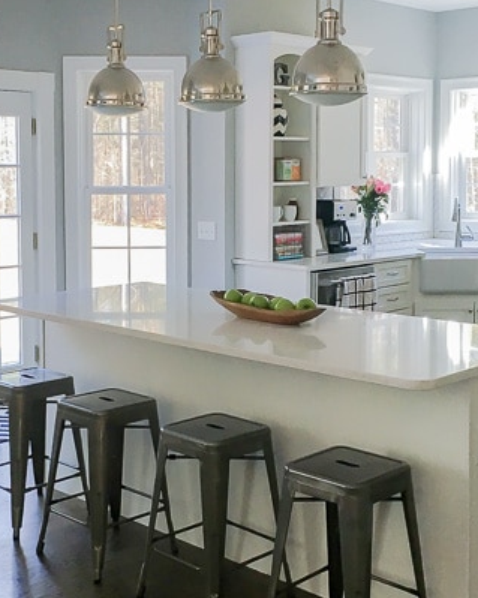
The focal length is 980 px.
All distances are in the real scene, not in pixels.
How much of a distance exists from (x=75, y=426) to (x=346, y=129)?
352cm

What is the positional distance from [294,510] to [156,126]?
3.61m

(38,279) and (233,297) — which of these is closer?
(233,297)

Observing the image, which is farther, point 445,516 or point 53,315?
point 53,315

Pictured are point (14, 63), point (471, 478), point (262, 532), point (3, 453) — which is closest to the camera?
point (471, 478)

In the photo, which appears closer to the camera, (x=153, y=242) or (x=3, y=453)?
(x=3, y=453)

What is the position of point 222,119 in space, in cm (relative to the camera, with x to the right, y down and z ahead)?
(-11, -115, 630)

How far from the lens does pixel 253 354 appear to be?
3.25 meters

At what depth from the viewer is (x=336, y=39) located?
3385 millimetres

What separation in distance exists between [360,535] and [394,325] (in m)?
1.11

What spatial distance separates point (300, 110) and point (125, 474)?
318 cm

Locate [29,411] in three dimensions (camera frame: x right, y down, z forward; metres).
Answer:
(-0.88, 0.47, 4.15)

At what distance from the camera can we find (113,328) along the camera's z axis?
381 centimetres

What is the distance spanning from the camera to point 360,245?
24.4 feet

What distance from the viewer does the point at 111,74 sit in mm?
4147

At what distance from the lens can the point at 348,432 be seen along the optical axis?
3.37 meters

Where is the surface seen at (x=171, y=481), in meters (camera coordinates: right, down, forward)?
(-0.28, 0.75, 4.03)

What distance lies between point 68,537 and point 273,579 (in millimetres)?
1347

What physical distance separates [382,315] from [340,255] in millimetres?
2726

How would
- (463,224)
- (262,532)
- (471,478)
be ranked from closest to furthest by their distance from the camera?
(471,478), (262,532), (463,224)

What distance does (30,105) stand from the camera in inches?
250

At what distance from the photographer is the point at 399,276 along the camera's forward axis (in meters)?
6.95

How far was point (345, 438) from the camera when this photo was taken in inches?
133
